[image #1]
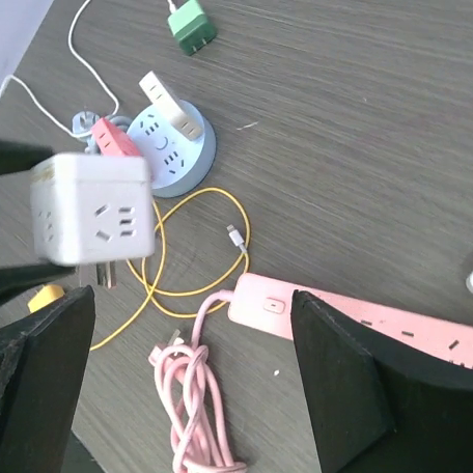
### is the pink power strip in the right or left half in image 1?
right

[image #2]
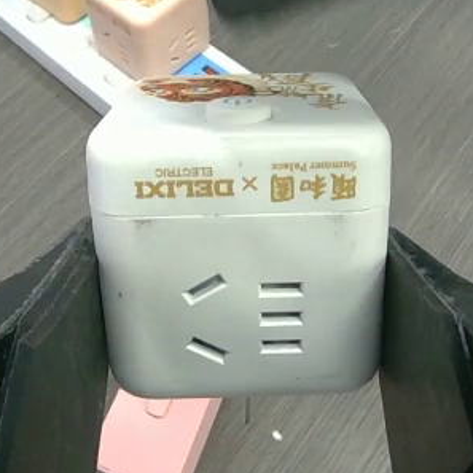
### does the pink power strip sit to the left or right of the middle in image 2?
left

